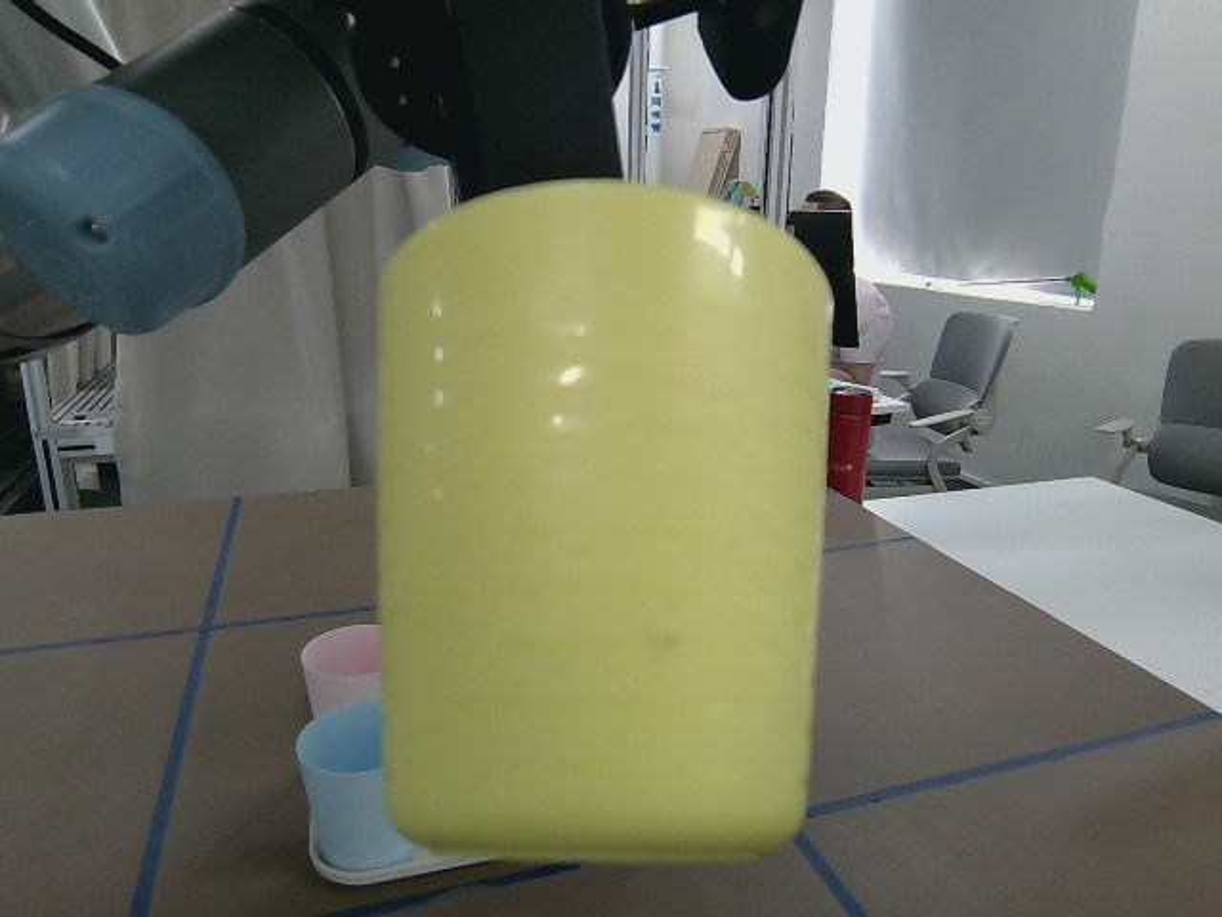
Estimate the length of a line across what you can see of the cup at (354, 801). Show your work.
Real span ≈ 9.5 cm
Endpoints: (334, 711), (370, 867)
Span in the image = √((370 - 334)² + (867 - 711)²) = 160 px
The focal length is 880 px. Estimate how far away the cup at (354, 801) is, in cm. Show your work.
Depth = focal length · real span / span in the image = 880 · 9.5 / 160 = 52.2 cm
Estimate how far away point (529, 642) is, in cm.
10.8
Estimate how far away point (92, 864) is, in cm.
54.5
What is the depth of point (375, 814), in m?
0.52
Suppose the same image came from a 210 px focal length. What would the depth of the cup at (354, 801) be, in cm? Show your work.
Depth = focal length · real span / span in the image = 210 · 9.5 / 160 = 12.5 cm
